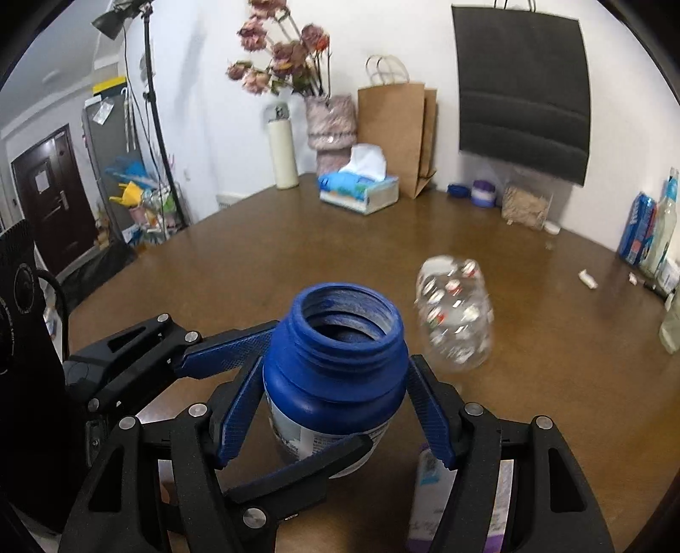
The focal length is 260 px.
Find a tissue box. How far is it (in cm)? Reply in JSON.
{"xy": [378, 195], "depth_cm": 46.4}
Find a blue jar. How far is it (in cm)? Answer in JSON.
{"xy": [336, 361], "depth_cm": 8.3}
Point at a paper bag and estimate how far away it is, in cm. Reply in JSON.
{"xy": [398, 116], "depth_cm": 46.9}
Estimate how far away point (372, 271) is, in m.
0.331
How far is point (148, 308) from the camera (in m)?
0.313
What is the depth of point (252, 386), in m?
0.099
